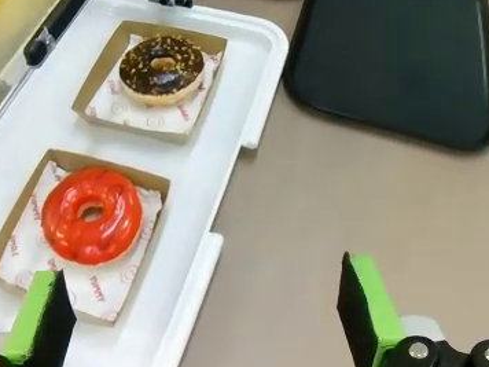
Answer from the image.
Input: Toward the black tray @ (390,54): must the red-glazed donut shift left or right in the frame?
Output: Right
Input: Does the width of the red-glazed donut fall short of 4.4 cm? Reply YES or NO.
Output: NO
Input: Horizontal position check: is the cardboard tray @ (213,44) right or left of the black tray @ (390,54) in the image?
Output: Left
Input: Up or down in the image: which way must the red-glazed donut move to reach the black tray @ (390,54)?
Output: Up
Input: In the image, does the cardboard tray @ (213,44) appear up or down from the red-glazed donut?
Output: Up
